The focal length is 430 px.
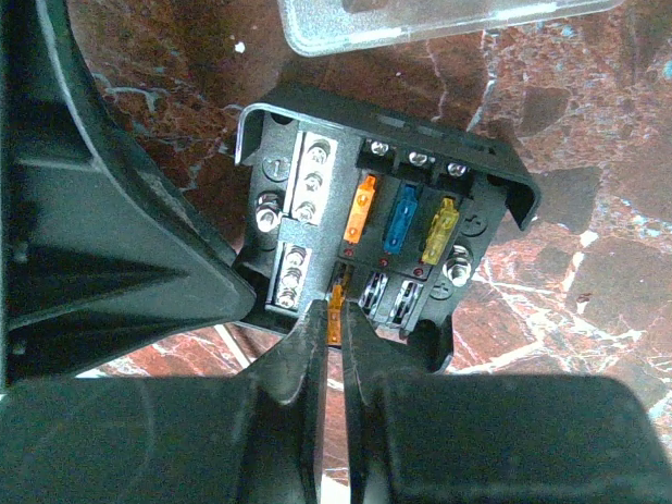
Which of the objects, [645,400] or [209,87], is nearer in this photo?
[209,87]

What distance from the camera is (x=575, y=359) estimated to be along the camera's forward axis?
18.7 cm

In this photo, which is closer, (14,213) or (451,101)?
(14,213)

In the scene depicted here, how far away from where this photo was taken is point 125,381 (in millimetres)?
34

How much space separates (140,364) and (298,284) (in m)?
0.136

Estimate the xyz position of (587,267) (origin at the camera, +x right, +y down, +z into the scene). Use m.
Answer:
(0.097, 0.006, 0.162)

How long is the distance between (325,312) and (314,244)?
2.8cm

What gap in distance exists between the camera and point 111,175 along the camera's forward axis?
90 mm

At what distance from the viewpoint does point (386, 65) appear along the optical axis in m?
0.136

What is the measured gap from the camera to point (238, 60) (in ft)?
0.465

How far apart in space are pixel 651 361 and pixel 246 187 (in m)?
0.187

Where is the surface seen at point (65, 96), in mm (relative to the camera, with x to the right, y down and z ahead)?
(-48, -28, 76)

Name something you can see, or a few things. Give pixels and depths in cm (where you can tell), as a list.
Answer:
- fuse box (347,120): 11.9 cm
- little orange fuse (336,298)
- marble bench (597,296): 16.8 cm
- clear lid (445,19)

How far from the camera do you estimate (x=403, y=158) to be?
131 mm

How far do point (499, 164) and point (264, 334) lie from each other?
0.450 ft

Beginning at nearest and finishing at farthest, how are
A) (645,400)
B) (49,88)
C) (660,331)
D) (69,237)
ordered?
1. (49,88)
2. (69,237)
3. (660,331)
4. (645,400)

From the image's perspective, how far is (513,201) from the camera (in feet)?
0.433

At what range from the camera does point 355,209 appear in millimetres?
130
